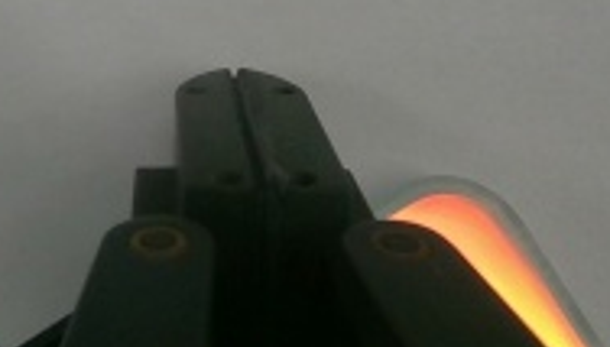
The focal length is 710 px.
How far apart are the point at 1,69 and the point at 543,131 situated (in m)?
0.09

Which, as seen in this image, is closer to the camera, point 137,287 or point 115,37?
point 137,287

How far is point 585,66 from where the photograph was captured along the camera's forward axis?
121 mm

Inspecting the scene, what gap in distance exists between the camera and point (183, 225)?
0.07 meters

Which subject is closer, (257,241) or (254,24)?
(257,241)

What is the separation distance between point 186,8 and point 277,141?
0.04 m

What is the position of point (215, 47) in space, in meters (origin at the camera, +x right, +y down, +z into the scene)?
(-0.015, -0.021, 0.113)

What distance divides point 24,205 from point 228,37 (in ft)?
0.14

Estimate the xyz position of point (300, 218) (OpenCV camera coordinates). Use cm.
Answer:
(-0.1, 0.5, 7.7)

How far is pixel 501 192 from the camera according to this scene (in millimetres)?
118

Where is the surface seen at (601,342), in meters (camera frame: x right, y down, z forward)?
(0.042, 0.024, 0.115)

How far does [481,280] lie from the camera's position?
0.07 meters

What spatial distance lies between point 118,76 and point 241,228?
46 millimetres

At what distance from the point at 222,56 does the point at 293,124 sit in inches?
1.26

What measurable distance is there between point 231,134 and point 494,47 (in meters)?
0.06

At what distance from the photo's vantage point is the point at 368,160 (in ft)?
0.38

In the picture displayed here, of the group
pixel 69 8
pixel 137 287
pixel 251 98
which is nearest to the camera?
pixel 137 287

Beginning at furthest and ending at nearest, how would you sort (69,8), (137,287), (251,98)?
(69,8)
(251,98)
(137,287)

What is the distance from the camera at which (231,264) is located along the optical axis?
77mm

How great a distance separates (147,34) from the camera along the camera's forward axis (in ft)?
0.37

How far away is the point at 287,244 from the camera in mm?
77

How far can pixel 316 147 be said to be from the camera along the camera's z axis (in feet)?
0.27

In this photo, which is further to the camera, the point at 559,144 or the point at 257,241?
the point at 559,144
